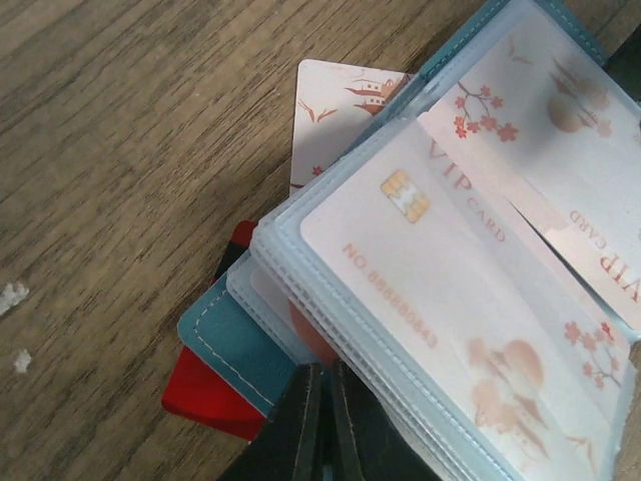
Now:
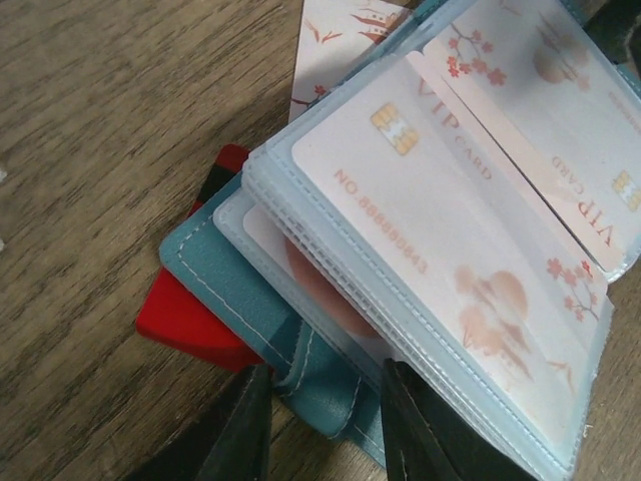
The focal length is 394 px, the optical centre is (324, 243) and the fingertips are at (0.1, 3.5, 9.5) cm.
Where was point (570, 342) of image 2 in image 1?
[590, 413]
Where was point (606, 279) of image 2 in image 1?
[631, 338]
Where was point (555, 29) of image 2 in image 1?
[571, 74]
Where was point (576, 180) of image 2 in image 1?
[597, 234]
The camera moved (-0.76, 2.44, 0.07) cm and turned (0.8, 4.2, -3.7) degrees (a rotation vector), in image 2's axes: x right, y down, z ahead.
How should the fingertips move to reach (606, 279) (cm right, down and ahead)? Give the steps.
In image 1: (631, 338)
Lens distortion: small
With the camera's turn undone = (631, 338) rotated by (-0.8, -4.2, 3.7) degrees = (582, 357)
Shift in y = 357 - 279 = 78 px
Pixels from centre = 357 - 243 = 114 px
Depth = (focal length * move down - pixels from centre * move ahead) / shift = (394 * 2.44 - 114 * 0.07) / 78 = (961.36 - 7.98) / 78 = 953.38 / 78 = 12.2 cm
Right of the camera ~ 8.9 cm
Down from the camera ~ 1.1 cm
From the fingertips = (right, down, depth) - fingertips = (8.9, 1.1, 12.2) - (0.1, 3.5, 9.5) = (8.8, -2.4, 2.7) cm
Is that point where the fingertips would close? no
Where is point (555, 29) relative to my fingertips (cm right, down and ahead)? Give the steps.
In image 1: (571, 74)
Lens distortion: small
With the camera's turn undone = (571, 74) rotated by (-0.8, -4.2, 3.7) degrees = (541, 102)
Shift in y = 102 - 29 = 73 px
Pixels from centre = 102 - 243 = -141 px
Depth = (focal length * move down - pixels from centre * move ahead) / shift = (394 * 2.44 - (-141) * 0.07) / 73 = (961.36 - (-9.87)) / 73 = 971.23 / 73 = 13.3 cm
Right of the camera = (x - centre x) * depth / focal length = (555 - 324) * 13.3 / 394 = 7.8 cm
Down from the camera = (y - centre y) * depth / focal length = (29 - 243) * 13.3 / 394 = -7.2 cm
From the fingertips = (right, down, depth) - fingertips = (7.8, -7.2, 13.3) - (0.1, 3.5, 9.5) = (7.7, -10.7, 3.8) cm
Is that point where the fingertips would close? no
